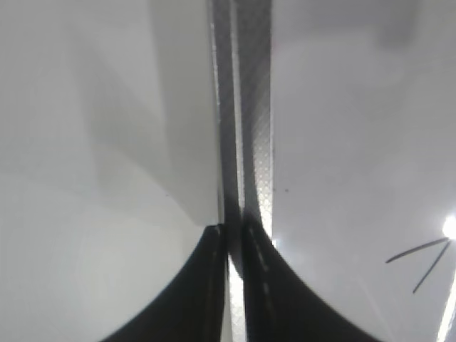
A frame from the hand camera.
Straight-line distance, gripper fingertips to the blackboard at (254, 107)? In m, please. I estimate 0.052m.
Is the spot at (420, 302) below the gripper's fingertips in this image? Yes.
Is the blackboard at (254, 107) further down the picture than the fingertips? No.
